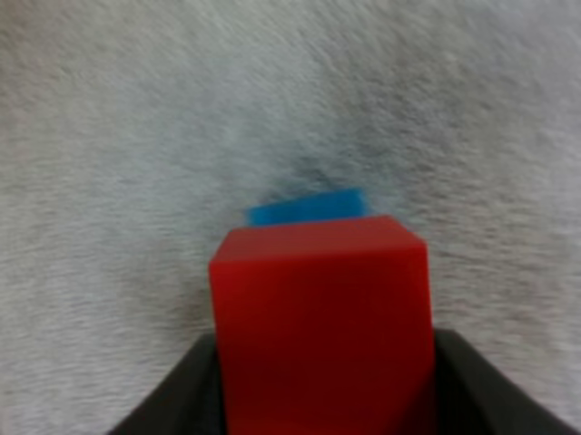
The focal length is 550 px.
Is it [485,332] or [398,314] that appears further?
[485,332]

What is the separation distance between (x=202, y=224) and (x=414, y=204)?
8.1cm

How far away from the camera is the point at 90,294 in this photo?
8.56 inches

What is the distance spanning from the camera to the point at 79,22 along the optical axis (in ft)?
0.71

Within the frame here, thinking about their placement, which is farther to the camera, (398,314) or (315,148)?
(315,148)

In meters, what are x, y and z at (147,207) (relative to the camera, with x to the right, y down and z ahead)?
(-0.058, -0.007, 0.216)

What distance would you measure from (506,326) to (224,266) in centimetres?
13.7

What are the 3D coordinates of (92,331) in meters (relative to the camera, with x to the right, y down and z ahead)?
(-0.080, 0.041, 0.218)

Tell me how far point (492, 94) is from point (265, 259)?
0.448ft

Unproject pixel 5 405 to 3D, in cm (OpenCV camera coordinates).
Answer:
(-11.5, 7.1, 21.9)

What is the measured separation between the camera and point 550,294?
0.662 feet

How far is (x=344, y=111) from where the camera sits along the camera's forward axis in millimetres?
210

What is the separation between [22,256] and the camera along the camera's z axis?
0.715 ft

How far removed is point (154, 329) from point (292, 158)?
86 mm

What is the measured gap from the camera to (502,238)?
0.668 ft

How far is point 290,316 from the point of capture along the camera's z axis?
0.11 metres

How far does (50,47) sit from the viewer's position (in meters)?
0.22

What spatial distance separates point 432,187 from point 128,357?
13.4cm

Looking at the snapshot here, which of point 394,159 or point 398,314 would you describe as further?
point 394,159

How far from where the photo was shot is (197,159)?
0.707ft

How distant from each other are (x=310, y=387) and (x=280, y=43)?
0.480 ft
